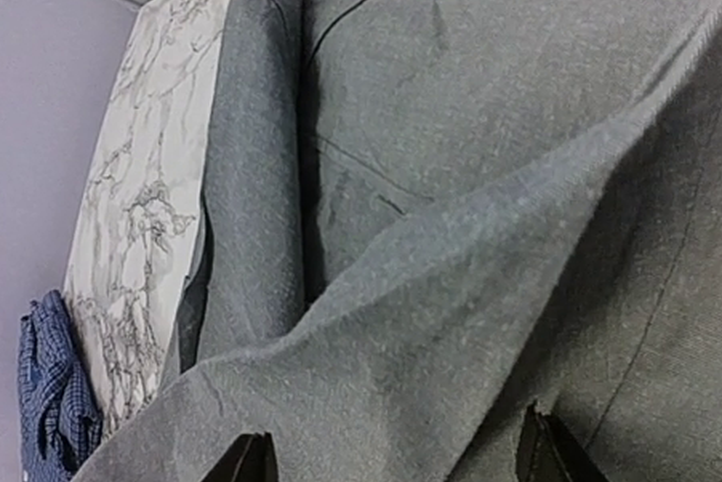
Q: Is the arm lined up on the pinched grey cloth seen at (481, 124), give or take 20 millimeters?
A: No.
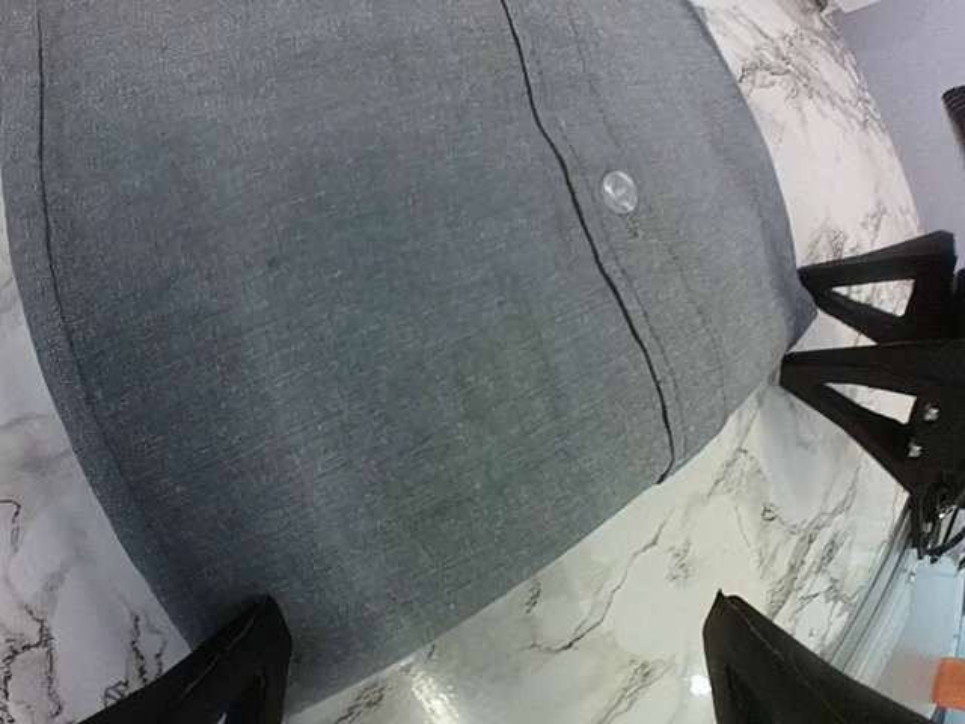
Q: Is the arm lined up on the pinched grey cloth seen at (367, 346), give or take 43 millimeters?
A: No.
